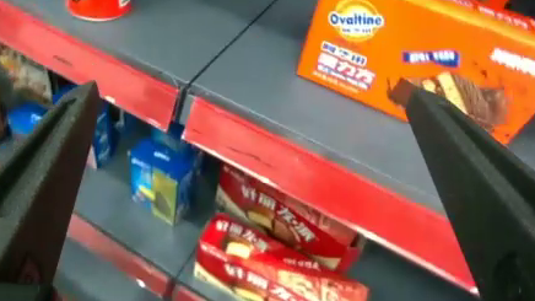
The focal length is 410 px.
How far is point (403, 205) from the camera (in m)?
0.301
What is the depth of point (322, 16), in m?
0.327
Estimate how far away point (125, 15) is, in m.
0.416
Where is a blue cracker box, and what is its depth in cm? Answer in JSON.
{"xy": [162, 166], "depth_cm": 63.2}
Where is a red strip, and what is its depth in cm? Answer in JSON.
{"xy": [140, 95], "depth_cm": 36.6}
